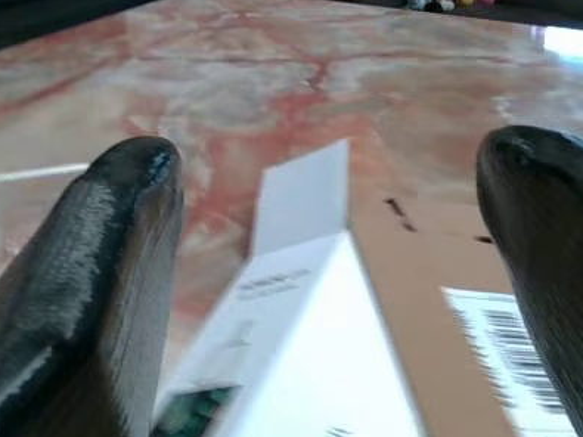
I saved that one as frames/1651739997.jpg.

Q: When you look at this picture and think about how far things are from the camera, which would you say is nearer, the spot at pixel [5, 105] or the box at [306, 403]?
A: The box at [306, 403]
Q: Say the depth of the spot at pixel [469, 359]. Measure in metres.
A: About 0.202 meters
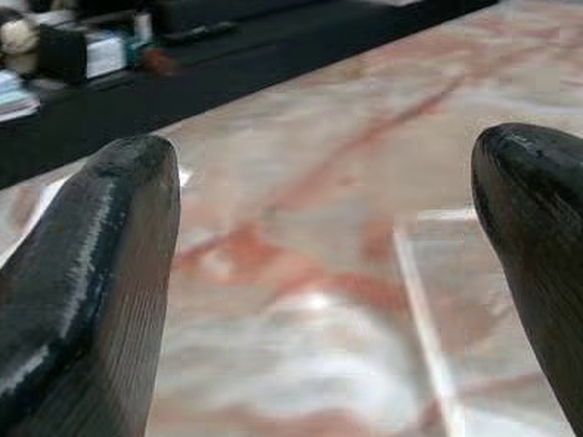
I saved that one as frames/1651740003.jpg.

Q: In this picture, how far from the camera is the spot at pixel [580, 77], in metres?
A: About 0.540 meters
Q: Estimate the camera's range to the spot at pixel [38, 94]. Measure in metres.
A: About 1.013 meters
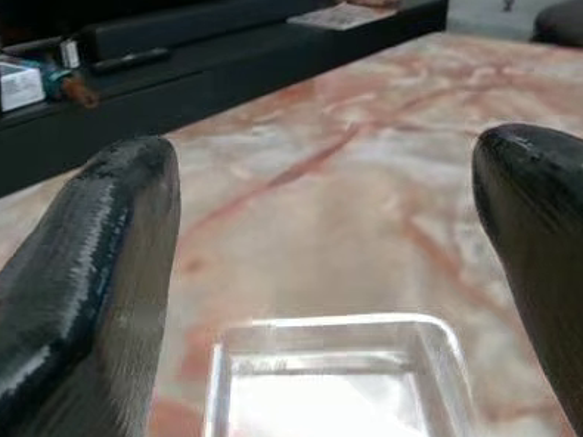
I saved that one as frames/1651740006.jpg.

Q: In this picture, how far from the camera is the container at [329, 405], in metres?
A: About 0.238 meters
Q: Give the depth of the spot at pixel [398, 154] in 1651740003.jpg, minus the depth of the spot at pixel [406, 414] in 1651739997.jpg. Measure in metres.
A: 0.237 meters
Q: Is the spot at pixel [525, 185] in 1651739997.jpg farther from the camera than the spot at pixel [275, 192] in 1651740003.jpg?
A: No
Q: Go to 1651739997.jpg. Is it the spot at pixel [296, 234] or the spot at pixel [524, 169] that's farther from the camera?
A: The spot at pixel [296, 234]
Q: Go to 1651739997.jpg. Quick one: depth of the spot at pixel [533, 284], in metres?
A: About 0.084 meters
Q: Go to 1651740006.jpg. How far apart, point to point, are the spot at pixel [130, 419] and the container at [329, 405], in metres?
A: About 0.179 meters
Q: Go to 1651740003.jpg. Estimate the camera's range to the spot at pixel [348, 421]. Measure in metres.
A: About 0.221 meters
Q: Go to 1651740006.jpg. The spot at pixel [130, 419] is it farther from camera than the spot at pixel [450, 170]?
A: No
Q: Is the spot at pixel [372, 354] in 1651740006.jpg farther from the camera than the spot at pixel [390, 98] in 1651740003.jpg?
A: No
